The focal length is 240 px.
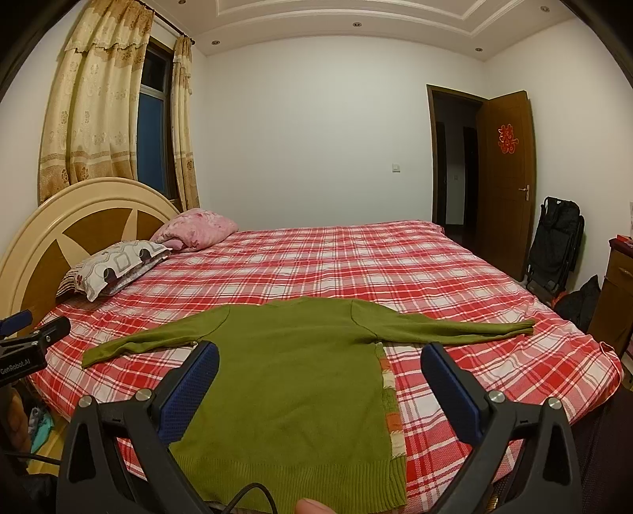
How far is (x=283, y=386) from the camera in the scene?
38.6 cm

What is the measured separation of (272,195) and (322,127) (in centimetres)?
85.3

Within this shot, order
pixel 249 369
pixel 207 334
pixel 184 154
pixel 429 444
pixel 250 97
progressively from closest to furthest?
pixel 429 444 → pixel 249 369 → pixel 207 334 → pixel 184 154 → pixel 250 97

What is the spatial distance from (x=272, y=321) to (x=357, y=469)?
412 millimetres

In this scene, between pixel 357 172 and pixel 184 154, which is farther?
pixel 357 172

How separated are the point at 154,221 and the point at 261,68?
73.80 inches

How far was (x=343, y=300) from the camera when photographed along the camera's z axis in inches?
25.59

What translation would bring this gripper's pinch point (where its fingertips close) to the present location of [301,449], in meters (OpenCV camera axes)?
(-0.027, 0.212, 0.141)

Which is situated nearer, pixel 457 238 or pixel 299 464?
pixel 299 464

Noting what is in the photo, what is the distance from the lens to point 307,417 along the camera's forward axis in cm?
32.1

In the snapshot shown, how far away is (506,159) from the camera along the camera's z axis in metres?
1.82

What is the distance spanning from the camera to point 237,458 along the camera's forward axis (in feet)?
0.82

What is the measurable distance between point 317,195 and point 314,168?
0.27 m

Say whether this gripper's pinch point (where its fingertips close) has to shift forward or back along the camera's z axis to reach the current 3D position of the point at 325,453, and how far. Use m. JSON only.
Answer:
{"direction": "forward", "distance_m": 0.134}

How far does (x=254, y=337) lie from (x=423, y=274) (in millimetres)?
604

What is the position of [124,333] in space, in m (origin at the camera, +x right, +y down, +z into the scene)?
(-0.554, 0.178, 0.505)

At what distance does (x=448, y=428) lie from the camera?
0.852 feet

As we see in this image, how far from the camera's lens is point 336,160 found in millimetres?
2225

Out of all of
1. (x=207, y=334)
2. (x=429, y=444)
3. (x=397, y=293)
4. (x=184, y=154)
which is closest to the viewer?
(x=429, y=444)

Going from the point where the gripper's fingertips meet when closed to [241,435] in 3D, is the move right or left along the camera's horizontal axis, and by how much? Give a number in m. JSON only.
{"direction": "left", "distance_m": 0.118}

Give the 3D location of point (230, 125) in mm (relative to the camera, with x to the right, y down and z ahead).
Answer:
(-899, -1474, 2017)

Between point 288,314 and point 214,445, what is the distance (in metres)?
0.38

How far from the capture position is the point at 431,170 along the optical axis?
2.27 m

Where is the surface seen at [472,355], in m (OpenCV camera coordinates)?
(0.305, 0.169, 0.395)

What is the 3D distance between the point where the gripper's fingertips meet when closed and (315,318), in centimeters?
46.0

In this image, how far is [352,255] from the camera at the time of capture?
103.0cm

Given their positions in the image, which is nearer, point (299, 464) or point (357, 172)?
point (299, 464)
